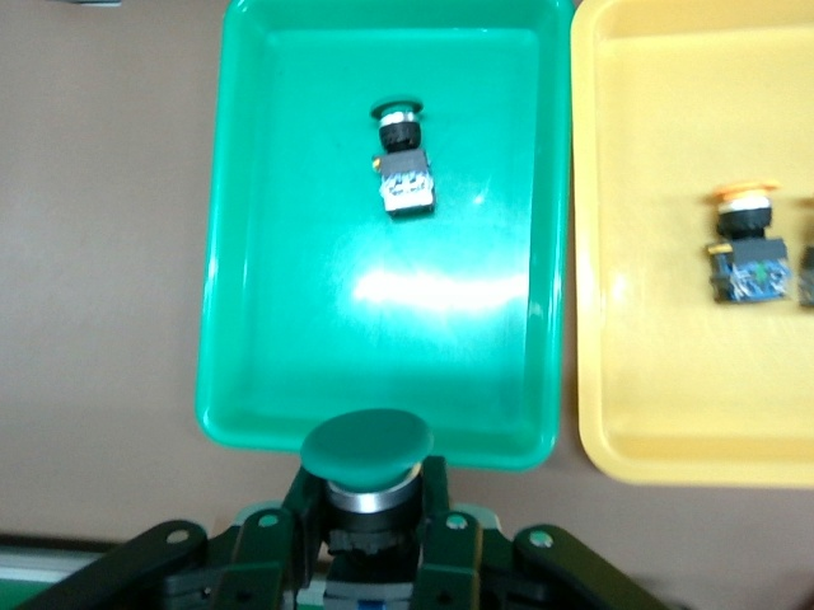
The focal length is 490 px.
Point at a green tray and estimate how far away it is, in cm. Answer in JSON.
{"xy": [344, 308], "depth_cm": 36.4}
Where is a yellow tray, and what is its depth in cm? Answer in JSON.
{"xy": [693, 89], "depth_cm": 34.6}
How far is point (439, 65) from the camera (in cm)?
36.6
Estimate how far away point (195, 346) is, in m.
0.38
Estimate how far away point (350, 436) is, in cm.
14.6
